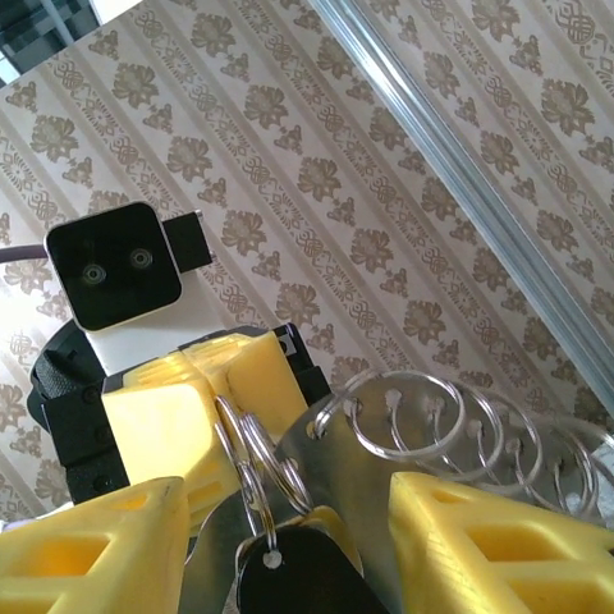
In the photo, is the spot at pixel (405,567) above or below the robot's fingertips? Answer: below
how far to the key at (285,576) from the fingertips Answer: 0.6 inches
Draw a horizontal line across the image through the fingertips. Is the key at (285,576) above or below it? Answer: below
